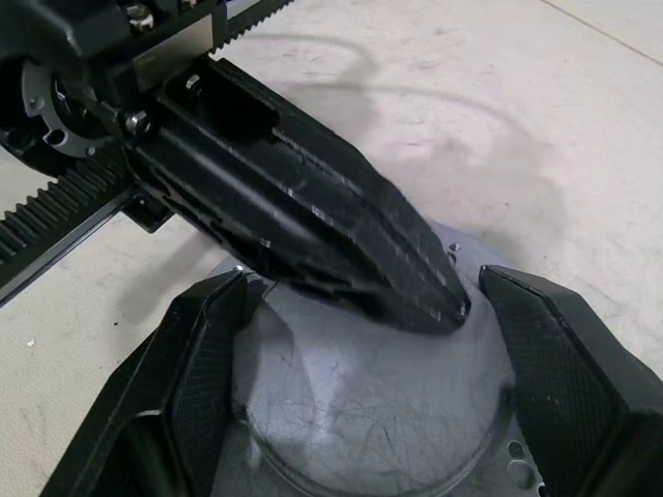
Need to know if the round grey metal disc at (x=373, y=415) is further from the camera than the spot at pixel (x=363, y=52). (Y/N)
N
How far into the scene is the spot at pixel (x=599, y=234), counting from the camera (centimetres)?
About 15.5 cm.
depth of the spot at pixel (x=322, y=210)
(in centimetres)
7.4 cm from the camera.
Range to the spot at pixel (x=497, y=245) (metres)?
Somewhere near 0.152 m.
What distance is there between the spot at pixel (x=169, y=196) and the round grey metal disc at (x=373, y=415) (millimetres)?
Around 61 mm, point to point.
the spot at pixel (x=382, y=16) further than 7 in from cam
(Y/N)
Y
